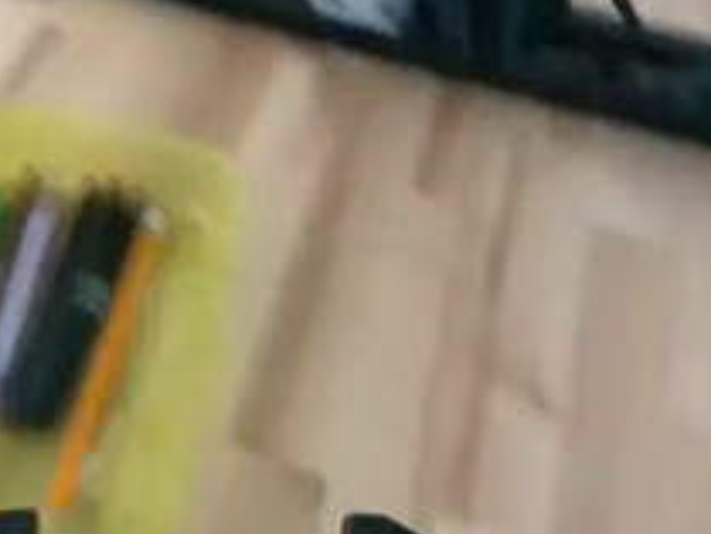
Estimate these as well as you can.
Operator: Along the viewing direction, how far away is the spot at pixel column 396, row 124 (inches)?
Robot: about 24.0 in
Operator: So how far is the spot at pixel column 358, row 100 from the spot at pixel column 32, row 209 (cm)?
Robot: about 20.0 cm
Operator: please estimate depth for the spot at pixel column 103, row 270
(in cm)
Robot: about 48.2 cm
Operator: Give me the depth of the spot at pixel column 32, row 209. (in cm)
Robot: about 49.4 cm
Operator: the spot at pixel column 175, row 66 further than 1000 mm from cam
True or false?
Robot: false
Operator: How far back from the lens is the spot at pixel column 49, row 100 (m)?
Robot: about 0.563 m
